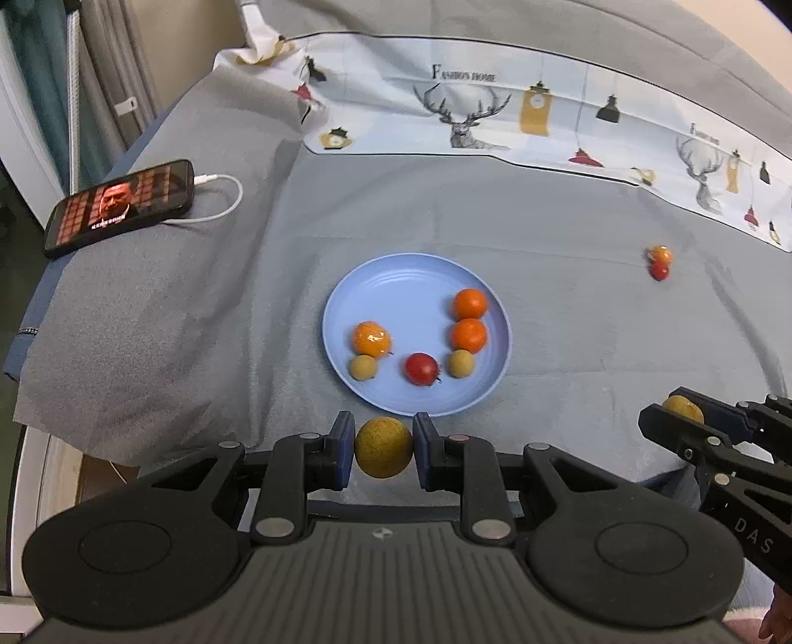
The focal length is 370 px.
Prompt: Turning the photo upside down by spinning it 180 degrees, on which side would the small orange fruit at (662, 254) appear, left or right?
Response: left

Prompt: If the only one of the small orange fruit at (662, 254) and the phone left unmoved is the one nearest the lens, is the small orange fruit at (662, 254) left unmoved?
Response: no

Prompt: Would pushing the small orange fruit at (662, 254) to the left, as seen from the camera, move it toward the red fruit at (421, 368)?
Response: yes

